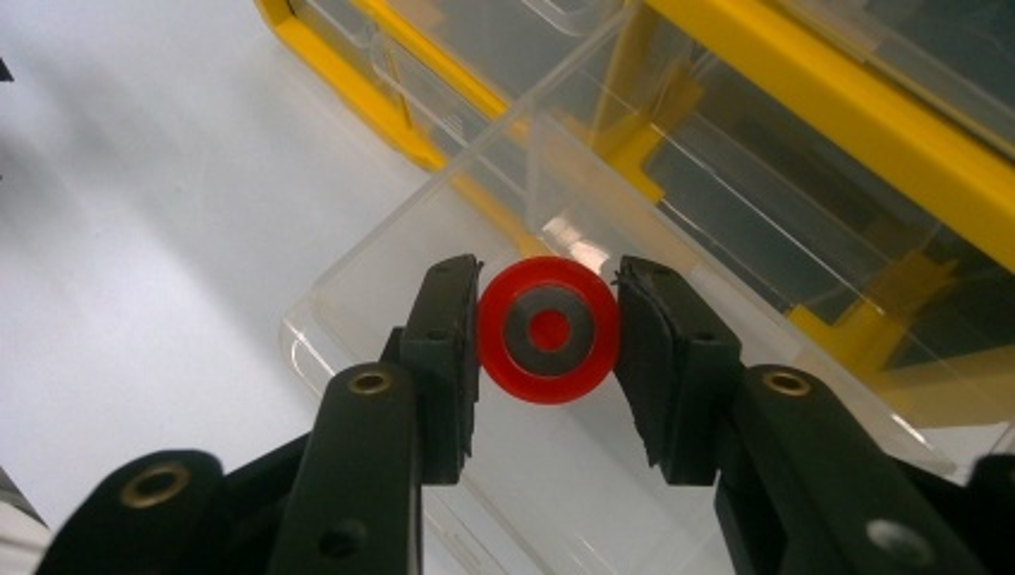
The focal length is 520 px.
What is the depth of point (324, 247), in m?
0.319
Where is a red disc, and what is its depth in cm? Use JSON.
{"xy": [539, 271], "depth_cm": 10.4}
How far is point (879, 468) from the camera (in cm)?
5.6
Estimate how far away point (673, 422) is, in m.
0.080
